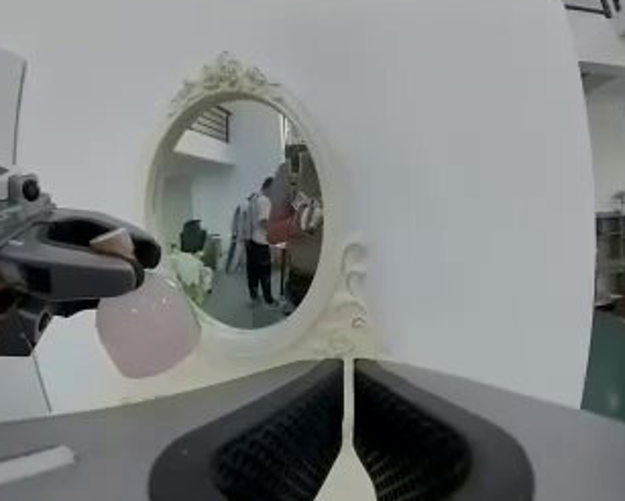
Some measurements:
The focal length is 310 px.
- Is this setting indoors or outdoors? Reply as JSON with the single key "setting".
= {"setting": "indoors"}
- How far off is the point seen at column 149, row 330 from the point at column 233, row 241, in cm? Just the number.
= 55.9
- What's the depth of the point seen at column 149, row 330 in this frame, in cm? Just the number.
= 22.9
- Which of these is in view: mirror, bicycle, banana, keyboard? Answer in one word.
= Mirror
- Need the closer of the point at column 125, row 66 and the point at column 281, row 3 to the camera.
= point at column 281, row 3
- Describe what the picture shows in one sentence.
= A robot gripper's black fingers reach toward an ornate oval mirror against a white wall, with a pinkish rounded object held by another gripper on the left and a person reflected in the glass.
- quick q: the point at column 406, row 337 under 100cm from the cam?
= yes
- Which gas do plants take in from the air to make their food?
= Carbon dioxide
